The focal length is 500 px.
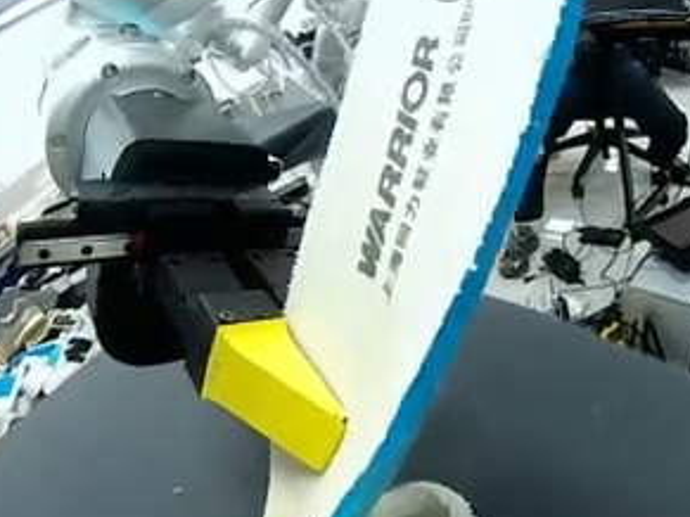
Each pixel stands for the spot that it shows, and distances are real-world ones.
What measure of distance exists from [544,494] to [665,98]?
1871mm

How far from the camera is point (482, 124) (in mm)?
87

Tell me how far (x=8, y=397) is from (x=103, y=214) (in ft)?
4.091

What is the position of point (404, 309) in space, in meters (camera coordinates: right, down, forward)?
(0.012, 0.010, 0.097)

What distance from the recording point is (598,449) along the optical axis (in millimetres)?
206

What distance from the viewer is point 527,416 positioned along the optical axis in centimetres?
24.2

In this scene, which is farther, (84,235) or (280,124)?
(280,124)

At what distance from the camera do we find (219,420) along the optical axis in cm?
33.9

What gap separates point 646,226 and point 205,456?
3.507 ft

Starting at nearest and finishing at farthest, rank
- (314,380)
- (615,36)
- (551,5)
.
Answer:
(551,5)
(314,380)
(615,36)

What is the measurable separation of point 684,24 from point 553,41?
4.493ft

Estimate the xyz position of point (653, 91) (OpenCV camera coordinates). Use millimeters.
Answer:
(1116, -667, 1526)

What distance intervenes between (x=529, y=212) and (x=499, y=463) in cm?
164.8

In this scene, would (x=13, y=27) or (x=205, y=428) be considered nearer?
(x=205, y=428)

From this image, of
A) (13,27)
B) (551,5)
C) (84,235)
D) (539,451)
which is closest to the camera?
(551,5)

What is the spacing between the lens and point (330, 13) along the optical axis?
155.3 cm

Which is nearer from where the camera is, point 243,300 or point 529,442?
point 243,300

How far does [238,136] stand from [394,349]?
0.135 meters

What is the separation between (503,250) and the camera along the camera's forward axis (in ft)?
5.748

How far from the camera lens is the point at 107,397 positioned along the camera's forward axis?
441mm

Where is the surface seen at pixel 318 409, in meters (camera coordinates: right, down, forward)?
(-0.006, 0.036, 0.115)

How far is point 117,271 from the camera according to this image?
7.24 inches

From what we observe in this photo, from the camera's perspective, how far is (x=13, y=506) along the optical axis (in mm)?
344
